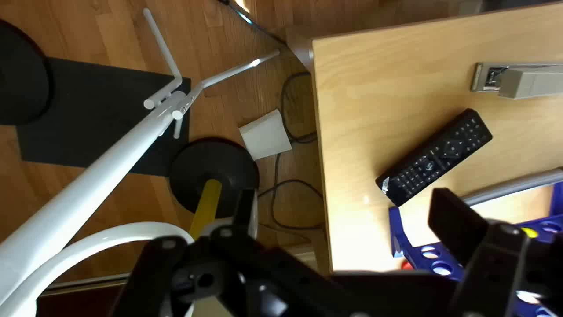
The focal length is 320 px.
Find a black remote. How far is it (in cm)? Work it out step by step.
Location: (464, 135)
Opposite edges: (384, 193), (482, 121)
Size in pixels = √((482 - 384)² + (193 - 121)²) = 122 px
Actual size ≈ 16.4 cm
Distance = focal length × actual size / size in pixels = 320 × 16.4 / 122 = 43.0 cm
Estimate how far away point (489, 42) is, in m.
0.416
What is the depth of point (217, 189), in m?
1.264
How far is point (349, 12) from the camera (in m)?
1.148
